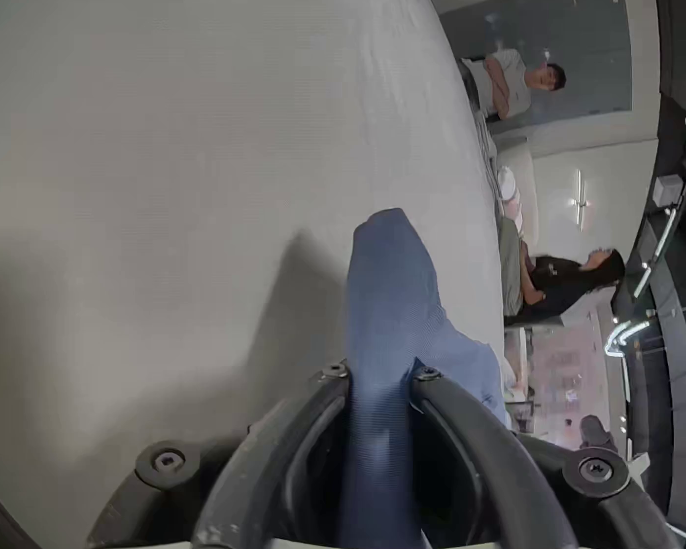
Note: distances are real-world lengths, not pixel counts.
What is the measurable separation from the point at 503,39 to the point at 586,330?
6.318 metres

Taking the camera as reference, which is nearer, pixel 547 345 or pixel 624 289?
pixel 624 289

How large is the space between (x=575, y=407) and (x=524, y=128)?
20.068ft

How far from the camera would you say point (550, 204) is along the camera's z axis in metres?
2.991

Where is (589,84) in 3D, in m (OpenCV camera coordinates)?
(2.396, -1.855, 1.549)

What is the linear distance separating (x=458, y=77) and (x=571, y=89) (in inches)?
89.64

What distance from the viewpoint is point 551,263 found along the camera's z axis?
1296 millimetres

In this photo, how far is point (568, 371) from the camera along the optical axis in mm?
4912

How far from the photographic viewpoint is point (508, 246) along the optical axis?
130.6 centimetres

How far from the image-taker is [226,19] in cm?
9.0

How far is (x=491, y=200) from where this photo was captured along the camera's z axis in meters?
1.024

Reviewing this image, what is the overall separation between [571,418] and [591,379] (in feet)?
3.369

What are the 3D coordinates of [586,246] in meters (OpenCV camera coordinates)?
(3.921, -0.335, 3.361)

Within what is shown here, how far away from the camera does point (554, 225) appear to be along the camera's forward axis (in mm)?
3248

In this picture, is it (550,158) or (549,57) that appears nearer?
(549,57)

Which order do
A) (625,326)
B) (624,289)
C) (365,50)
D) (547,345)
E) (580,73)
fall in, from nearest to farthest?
1. (365,50)
2. (580,73)
3. (625,326)
4. (624,289)
5. (547,345)

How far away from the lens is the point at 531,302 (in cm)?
128.6

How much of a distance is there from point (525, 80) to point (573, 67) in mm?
1220

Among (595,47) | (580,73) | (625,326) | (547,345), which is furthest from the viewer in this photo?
(547,345)

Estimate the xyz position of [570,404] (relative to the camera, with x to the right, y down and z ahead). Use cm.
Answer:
(499.1, 324.1, 456.7)

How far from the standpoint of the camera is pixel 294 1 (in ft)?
0.400

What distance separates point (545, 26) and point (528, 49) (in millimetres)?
307

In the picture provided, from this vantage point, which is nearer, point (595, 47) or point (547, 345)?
point (595, 47)
